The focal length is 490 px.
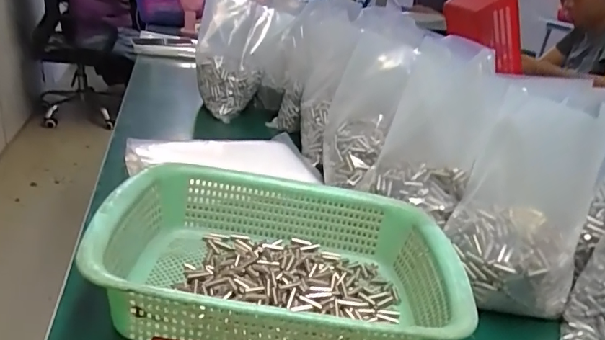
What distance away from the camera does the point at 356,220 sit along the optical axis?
52.6cm

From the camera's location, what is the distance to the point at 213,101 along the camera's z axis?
0.904 m

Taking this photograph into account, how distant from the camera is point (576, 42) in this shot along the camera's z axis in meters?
1.416

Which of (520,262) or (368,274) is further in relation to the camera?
(368,274)

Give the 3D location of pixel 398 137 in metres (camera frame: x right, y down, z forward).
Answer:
(0.105, -0.035, 0.544)

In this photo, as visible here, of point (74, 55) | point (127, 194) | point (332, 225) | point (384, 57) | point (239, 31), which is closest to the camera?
point (127, 194)

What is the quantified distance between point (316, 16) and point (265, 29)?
0.132 m

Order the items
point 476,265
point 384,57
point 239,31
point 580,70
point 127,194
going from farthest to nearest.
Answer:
point 580,70 > point 239,31 > point 384,57 > point 476,265 > point 127,194

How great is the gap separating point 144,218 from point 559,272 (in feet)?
1.269

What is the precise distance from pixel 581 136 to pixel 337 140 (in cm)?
30.5

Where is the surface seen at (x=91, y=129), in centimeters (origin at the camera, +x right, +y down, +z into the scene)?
(-112.6, -21.5, 262.5)

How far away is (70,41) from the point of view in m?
2.265

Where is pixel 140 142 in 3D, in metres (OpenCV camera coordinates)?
(-0.215, -0.036, 0.656)

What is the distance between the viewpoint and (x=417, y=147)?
21.69 inches

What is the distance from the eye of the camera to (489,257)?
455 millimetres

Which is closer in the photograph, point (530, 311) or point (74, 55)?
point (530, 311)

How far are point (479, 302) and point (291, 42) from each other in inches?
20.87

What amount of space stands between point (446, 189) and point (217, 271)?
26.5 centimetres

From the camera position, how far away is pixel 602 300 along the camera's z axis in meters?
0.452

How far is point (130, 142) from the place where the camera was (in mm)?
662

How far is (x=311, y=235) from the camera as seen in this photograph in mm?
526

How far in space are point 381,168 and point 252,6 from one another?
17.95 inches

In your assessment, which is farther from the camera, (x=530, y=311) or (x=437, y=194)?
(x=437, y=194)
